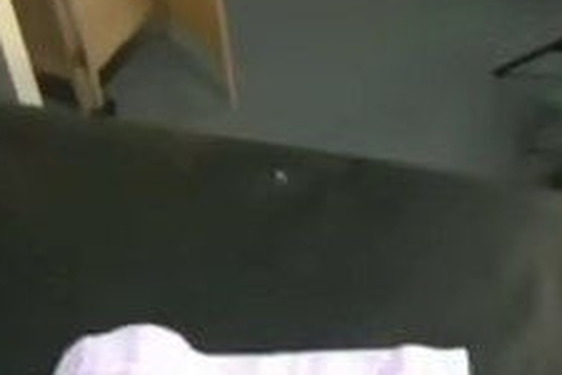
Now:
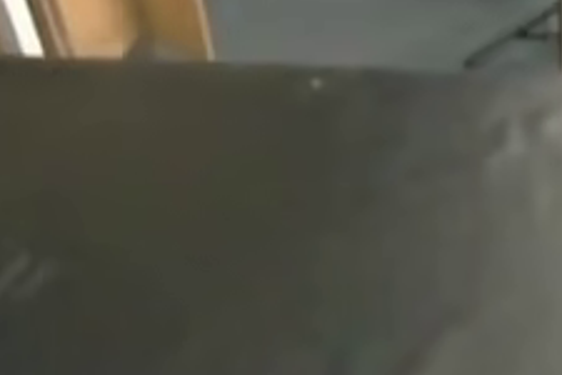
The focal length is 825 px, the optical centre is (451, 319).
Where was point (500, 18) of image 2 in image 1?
[538, 31]
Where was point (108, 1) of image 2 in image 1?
out of view
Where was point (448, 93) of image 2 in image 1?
[462, 212]
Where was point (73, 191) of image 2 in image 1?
out of view
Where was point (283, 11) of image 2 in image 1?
out of view
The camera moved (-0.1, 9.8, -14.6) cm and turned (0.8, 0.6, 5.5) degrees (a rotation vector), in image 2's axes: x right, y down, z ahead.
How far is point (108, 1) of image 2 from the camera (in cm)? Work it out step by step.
Match in image 1: out of view, so can't triangulate
Depth ≈ 218.7 cm
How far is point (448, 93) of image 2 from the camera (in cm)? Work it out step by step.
Match in image 1: (462, 212)
Lens distortion: small
With the camera's turn undone = (462, 212) rotated by (-0.8, -0.6, -5.5) degrees = (444, 224)
Disparity in y = 224 - 93 = 131 px
Pixels from centre = 224 - 319 = -95 px
Depth = (focal length * move down - pixels from centre * move ahead) / disparity = (825 * 9.8 - (-95) * (-14.6)) / 131 = (8085 - 1387) / 131 = 6698 / 131 = 51.1 cm
